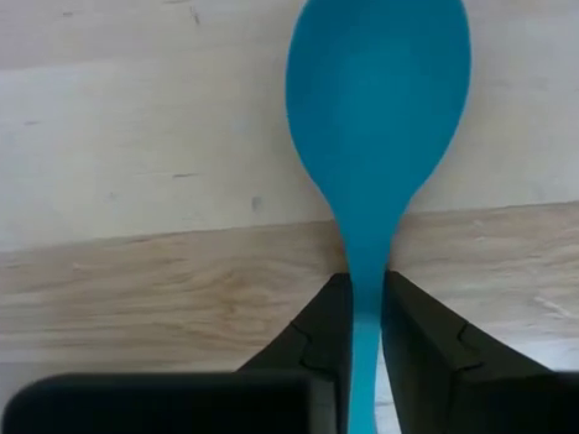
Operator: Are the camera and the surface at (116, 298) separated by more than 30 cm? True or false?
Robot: False.
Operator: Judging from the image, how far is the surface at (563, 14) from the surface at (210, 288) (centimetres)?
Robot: About 11.0 cm.
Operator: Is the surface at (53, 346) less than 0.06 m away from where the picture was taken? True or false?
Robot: False.
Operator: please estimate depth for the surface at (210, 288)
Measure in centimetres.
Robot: The surface at (210, 288) sits about 12.0 cm away.
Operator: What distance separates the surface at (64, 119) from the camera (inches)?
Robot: The depth is 4.0 in.
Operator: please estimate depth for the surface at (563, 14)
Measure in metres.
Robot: The surface at (563, 14) sits about 0.076 m away.
